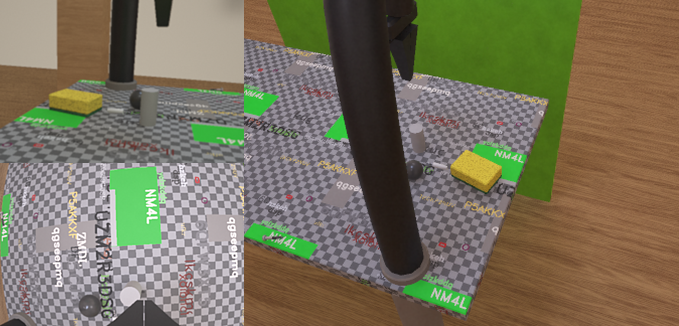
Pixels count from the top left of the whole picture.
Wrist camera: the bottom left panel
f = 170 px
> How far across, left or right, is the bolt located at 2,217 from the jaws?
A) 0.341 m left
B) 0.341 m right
A)
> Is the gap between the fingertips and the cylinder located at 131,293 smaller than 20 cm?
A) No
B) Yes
B)
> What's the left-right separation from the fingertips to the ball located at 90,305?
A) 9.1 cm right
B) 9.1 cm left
B)
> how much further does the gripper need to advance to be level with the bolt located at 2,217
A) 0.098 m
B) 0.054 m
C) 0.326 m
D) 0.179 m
D)
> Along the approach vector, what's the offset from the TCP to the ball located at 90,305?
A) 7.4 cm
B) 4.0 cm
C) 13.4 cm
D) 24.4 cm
C)
